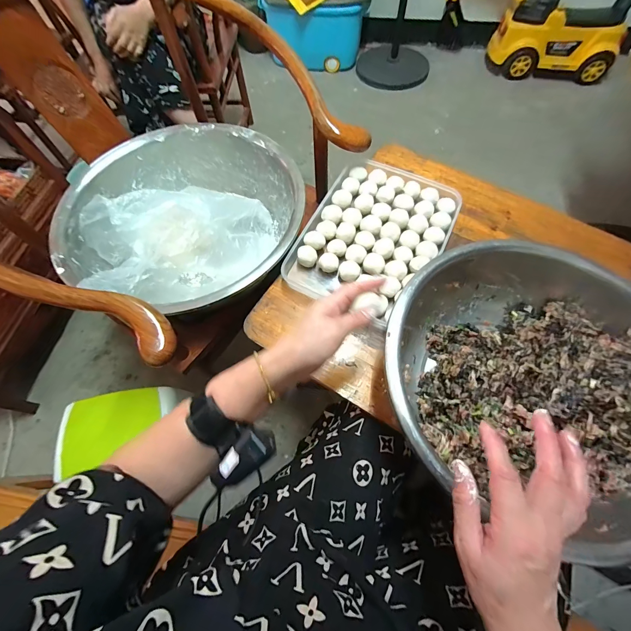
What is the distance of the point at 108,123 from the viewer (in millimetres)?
683

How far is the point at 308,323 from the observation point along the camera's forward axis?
30.1cm

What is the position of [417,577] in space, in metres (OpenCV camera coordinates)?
(0.139, 0.356, 0.421)

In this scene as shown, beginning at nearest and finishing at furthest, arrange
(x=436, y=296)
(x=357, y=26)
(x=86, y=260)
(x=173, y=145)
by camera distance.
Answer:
(x=436, y=296) → (x=86, y=260) → (x=173, y=145) → (x=357, y=26)

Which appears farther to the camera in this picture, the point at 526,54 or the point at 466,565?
the point at 526,54

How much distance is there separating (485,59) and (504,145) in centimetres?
76.2

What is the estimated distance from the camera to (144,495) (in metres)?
0.285

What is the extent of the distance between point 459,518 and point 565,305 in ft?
1.312

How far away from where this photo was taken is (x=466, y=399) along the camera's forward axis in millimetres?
454

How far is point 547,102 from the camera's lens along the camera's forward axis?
159.4cm

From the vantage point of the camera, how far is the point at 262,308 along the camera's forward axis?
56.6cm

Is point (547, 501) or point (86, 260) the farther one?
point (86, 260)

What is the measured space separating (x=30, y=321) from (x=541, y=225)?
1368mm

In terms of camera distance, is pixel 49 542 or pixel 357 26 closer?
pixel 49 542

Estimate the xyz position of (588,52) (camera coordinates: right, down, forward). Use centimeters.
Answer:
(137.9, -133.3, 156.7)

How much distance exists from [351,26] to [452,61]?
0.691 meters

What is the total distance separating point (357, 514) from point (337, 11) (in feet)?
6.766

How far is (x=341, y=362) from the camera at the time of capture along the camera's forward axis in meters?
0.524

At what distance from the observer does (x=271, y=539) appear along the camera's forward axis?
0.405 meters

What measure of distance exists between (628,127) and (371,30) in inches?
55.28

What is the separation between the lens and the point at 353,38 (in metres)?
1.615

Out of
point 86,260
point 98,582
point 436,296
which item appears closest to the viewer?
point 98,582

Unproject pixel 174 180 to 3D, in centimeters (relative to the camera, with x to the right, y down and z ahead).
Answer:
(-36.2, -34.8, 79.7)
